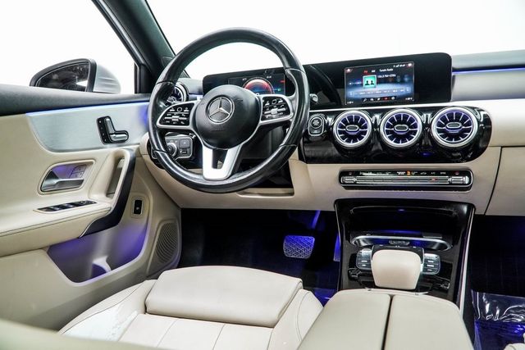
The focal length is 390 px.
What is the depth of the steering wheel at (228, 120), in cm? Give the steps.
Edges: (228, 28), (228, 193)
Physical span ≈ 36.1 cm
Span in the image = 193 − 28 = 165 px
Distance from the camera = focal length × physical span / span in the image = 390 × 36.1 / 165 = 85.3 cm
